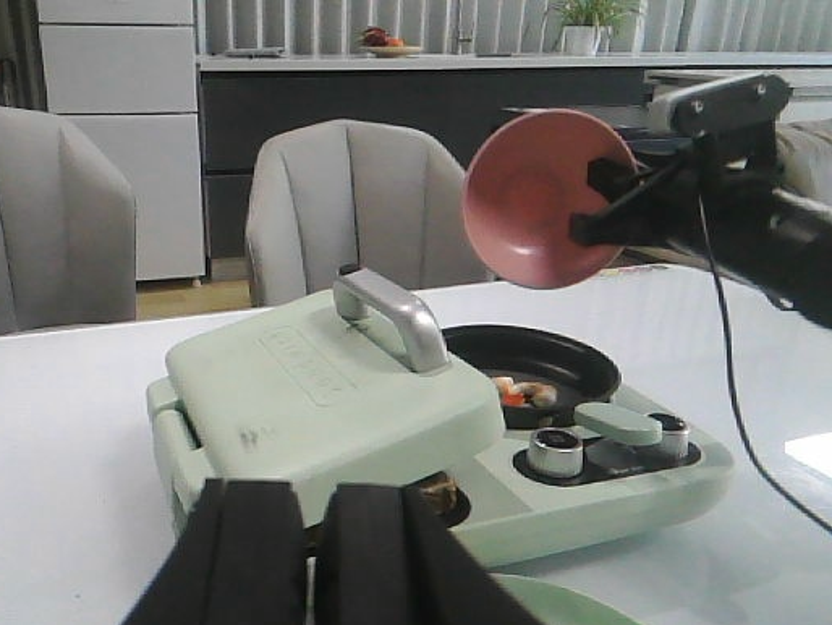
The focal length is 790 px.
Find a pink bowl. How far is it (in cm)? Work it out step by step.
Pixel: (526, 185)
Edges: (531, 287), (559, 109)
Size in pixels = √((559 − 531)² + (287 − 109)²) = 180 px
Real size ≈ 13.0 cm
Depth = focal length × real size / size in pixels = 790 × 13.0 / 180 = 57.1 cm
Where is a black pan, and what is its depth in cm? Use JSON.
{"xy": [526, 355], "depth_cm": 69.3}
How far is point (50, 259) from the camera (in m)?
1.71
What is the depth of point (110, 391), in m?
0.76
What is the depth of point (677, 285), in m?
1.09
